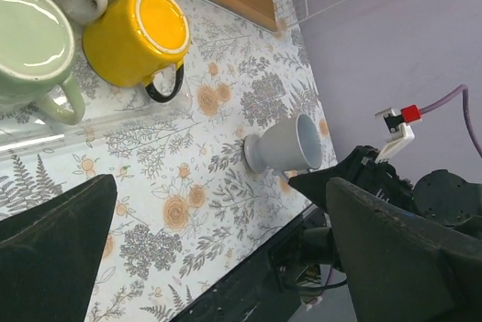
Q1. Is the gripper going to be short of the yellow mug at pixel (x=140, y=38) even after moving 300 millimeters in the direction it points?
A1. nope

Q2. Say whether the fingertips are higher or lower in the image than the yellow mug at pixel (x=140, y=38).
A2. lower

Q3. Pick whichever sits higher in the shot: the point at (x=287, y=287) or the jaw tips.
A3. the jaw tips

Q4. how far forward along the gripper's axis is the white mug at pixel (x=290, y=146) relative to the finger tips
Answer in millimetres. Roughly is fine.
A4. 231 millimeters

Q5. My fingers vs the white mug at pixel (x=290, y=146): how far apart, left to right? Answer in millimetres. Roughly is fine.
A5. 93 millimeters right

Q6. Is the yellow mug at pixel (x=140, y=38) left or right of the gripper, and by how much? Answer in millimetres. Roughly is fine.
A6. 79 millimeters left

